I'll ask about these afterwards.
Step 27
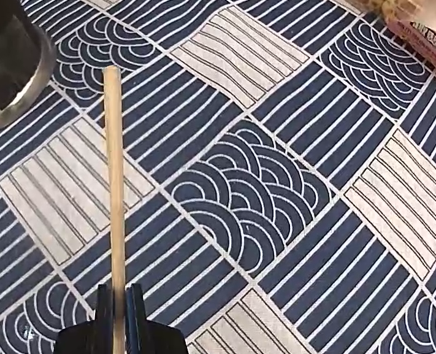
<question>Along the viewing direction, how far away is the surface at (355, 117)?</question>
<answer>24.0 cm.</answer>
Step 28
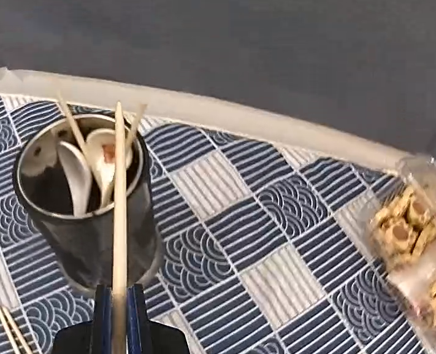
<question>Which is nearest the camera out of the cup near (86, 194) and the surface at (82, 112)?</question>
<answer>The cup near (86, 194).</answer>
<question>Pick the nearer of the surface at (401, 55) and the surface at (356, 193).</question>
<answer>The surface at (401, 55).</answer>
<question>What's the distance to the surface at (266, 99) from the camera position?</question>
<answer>51.1 cm.</answer>
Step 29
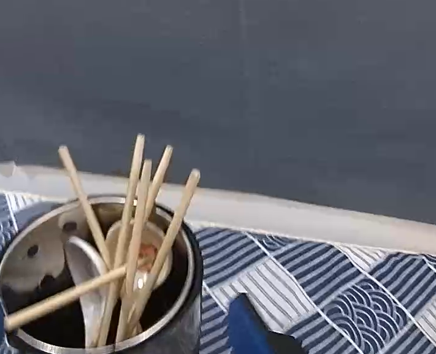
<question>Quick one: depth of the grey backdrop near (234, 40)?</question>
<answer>34.1 cm.</answer>
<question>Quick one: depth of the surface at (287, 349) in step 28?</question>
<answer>35.6 cm.</answer>
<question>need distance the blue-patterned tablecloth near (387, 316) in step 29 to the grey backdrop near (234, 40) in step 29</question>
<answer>29.6 cm.</answer>
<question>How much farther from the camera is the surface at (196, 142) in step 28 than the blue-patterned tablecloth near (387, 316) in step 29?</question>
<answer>16.9 cm.</answer>
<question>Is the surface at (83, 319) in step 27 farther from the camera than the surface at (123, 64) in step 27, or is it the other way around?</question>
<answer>The surface at (123, 64) in step 27.</answer>
